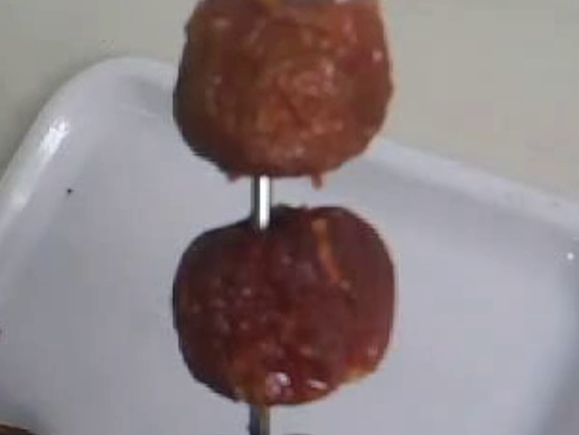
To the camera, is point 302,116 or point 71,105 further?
point 71,105

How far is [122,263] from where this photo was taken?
267mm

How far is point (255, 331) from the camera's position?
0.102 meters

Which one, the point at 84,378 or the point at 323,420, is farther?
the point at 84,378

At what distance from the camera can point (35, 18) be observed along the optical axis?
321 mm

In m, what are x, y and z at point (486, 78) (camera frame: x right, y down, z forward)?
(0.050, -0.035, 0.243)

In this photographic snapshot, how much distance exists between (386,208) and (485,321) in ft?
0.128

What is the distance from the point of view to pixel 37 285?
276mm

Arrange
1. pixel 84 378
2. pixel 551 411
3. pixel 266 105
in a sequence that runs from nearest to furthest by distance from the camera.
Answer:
pixel 266 105 < pixel 551 411 < pixel 84 378

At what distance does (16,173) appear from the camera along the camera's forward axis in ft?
0.933

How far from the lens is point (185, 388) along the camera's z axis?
0.798 feet

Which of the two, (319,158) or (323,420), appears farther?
(323,420)

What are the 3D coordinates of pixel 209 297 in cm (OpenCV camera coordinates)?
(-0.9, 0.9, 10.5)

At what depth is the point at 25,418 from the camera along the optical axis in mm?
259

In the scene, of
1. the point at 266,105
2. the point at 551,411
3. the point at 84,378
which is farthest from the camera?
the point at 84,378

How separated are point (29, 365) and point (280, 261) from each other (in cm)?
18.4

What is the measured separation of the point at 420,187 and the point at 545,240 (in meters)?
0.034

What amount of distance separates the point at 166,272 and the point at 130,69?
0.066m

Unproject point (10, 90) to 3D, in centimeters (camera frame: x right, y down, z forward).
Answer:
(-9.4, -4.3, 31.3)

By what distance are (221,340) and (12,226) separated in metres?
0.196

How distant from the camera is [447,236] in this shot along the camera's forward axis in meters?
0.230

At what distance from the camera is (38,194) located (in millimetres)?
285

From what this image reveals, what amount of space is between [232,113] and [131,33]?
21.1cm
